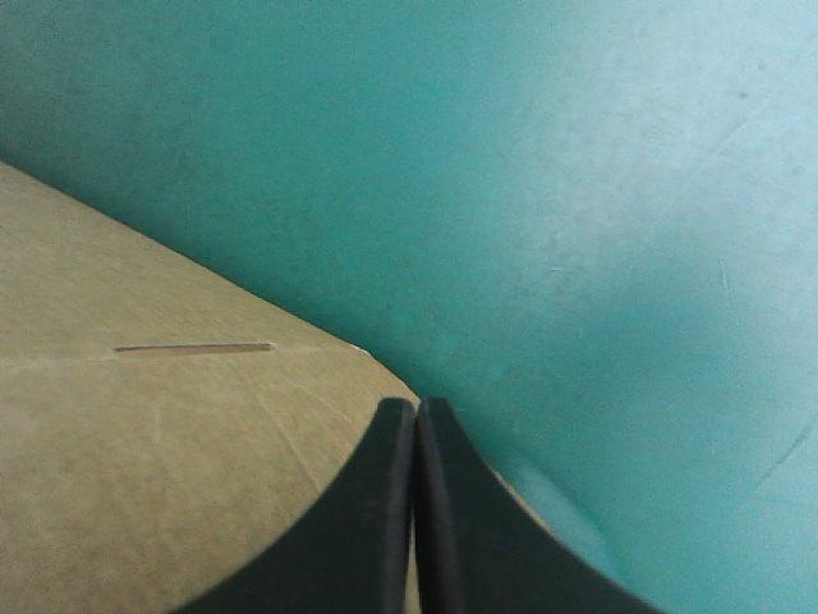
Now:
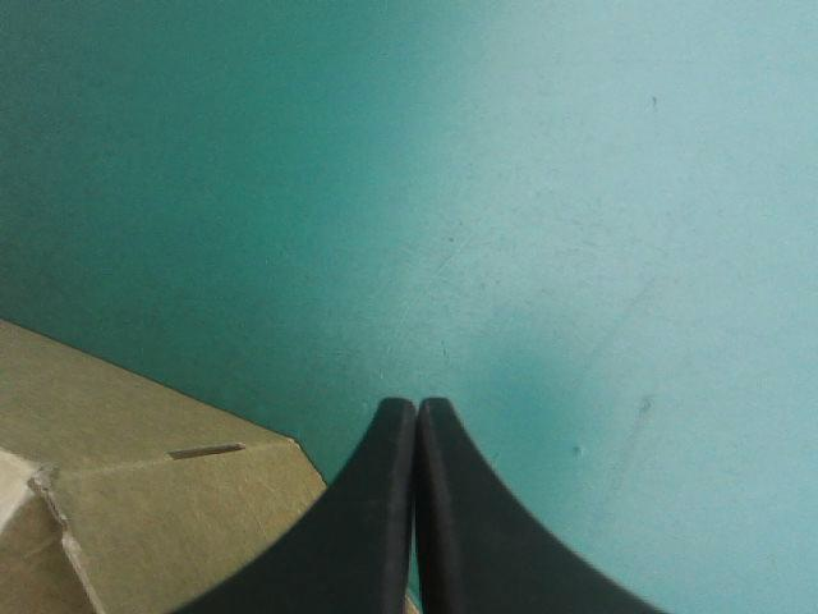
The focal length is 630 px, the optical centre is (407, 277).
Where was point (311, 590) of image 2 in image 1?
on the gripper
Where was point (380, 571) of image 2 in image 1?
on the gripper
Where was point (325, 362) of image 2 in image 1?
[530, 274]
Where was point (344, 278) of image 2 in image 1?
[564, 152]
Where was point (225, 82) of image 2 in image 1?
out of view
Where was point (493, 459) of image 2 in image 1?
[794, 435]
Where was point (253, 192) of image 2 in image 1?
[432, 26]
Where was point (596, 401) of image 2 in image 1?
out of view
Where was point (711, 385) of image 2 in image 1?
out of view
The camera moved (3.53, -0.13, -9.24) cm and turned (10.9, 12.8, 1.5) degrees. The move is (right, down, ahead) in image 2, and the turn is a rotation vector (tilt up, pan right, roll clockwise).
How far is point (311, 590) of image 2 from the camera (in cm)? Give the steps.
Match in image 1: it moves with the camera, so can't triangulate
Depth by eye ≈ 6.2 cm
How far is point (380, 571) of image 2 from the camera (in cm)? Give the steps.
Match in image 1: it moves with the camera, so can't triangulate
Depth by eye ≈ 6.7 cm
